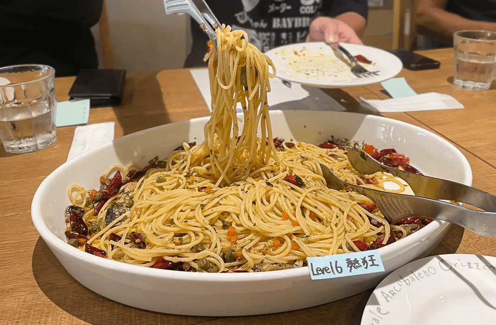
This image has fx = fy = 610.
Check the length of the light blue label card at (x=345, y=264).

approximately 7cm

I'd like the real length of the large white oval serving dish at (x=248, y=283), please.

approximately 41cm

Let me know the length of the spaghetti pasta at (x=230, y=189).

approximately 37cm

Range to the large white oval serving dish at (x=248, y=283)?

approximately 54cm

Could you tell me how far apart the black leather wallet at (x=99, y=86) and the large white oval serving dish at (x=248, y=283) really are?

approximately 61cm

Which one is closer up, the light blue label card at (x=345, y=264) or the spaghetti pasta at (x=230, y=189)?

the light blue label card

